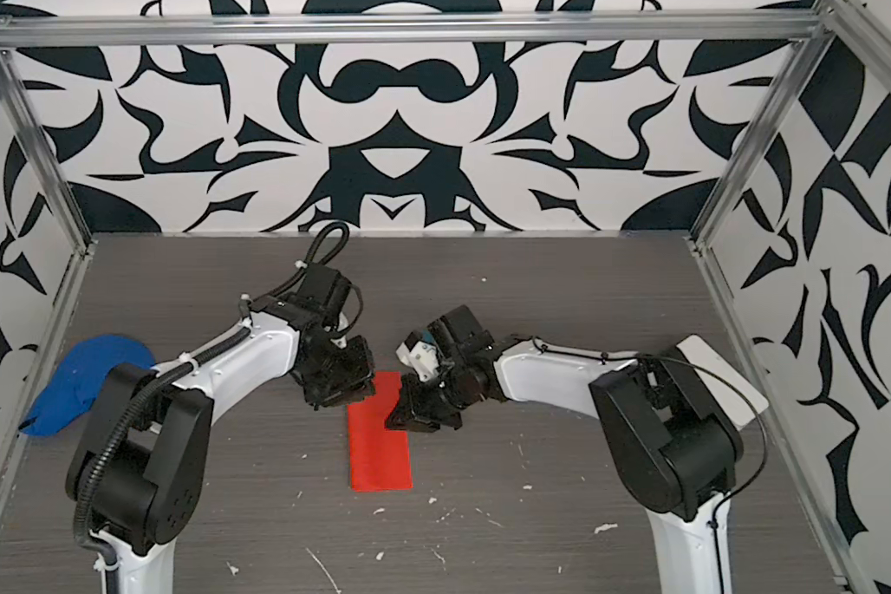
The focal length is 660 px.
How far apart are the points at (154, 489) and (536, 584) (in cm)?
55.6
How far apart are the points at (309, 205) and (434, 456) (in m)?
0.535
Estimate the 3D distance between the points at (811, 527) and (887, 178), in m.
0.476
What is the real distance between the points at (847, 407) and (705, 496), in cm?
50.8
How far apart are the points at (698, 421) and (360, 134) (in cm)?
73.1
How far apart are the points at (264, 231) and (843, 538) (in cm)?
105.7
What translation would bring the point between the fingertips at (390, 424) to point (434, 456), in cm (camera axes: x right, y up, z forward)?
6.4, -4.2, -2.8
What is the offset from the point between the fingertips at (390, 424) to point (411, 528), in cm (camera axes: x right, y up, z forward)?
2.5, -12.4, -9.3
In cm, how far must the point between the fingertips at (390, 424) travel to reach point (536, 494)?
23.0
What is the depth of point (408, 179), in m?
1.187
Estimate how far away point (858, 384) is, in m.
0.898
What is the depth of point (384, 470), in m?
0.945
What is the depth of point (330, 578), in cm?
85.0
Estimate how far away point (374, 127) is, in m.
1.110
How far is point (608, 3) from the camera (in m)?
0.951
